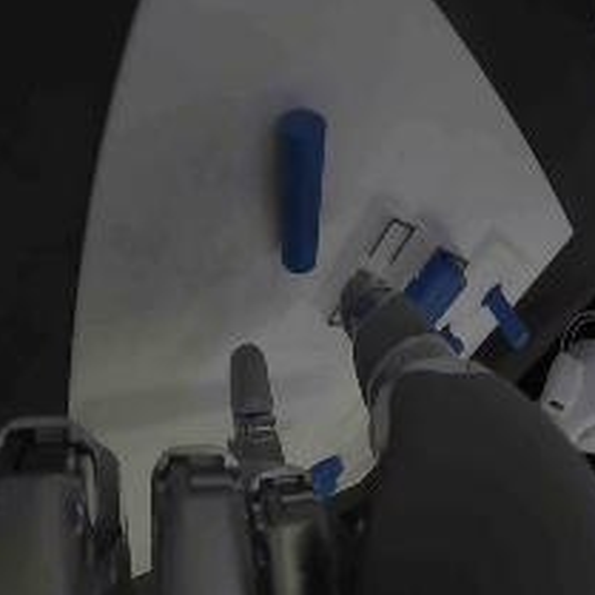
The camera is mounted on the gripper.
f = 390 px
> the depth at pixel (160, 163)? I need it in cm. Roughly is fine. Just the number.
12
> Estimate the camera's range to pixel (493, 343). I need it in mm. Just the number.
414
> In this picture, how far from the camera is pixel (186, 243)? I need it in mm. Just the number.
143
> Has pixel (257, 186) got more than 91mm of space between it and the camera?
Yes
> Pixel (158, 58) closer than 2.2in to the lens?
No
